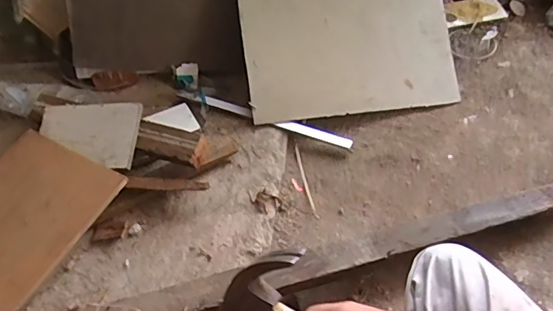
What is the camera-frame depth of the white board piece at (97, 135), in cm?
101.5
